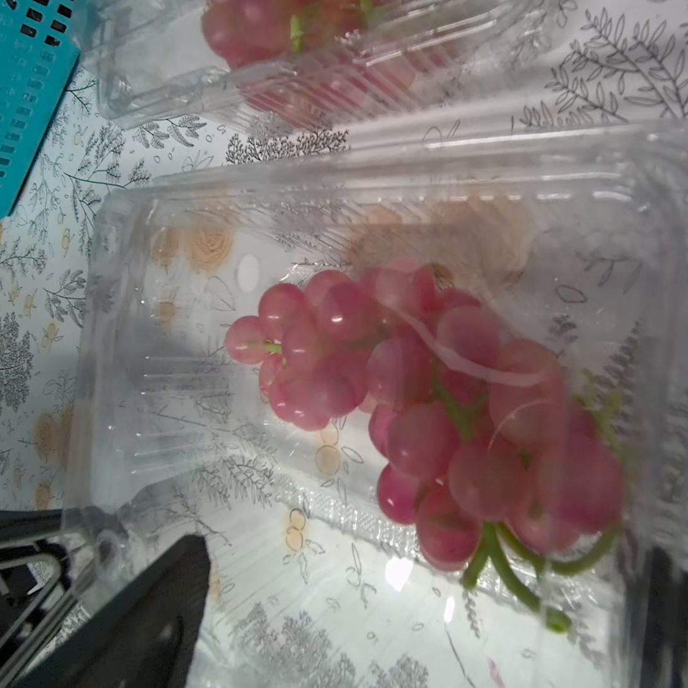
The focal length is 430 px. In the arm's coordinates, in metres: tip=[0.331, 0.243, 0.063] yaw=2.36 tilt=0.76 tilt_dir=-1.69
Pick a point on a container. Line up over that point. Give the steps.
Container: pixel (578, 225)
Where the gripper would land: (488, 497)
Gap right in the picture ≈ 0.031 m
Gap up in the picture ≈ 0.080 m
Picture right, in the arm's axes = (cos(yaw), sin(yaw)) = (cos(2.36), sin(2.36)) = (-0.710, 0.704)
Picture up, in the arm's axes = (-sin(yaw), cos(yaw)) = (-0.704, -0.710)
Move = gap right * picture right + gap up * picture up = 0.031 * (-0.710, 0.704) + 0.080 * (-0.704, -0.710) = (-0.078, -0.035) m
Goal = tip + move = (0.331, 0.243) + (-0.078, -0.035) = (0.253, 0.208) m
Distance to move = sqrt((-0.078)^2 + (-0.035)^2) = 0.085 m
Already lined up (within 0.02 m)? 0.085 >= 0.02, so no
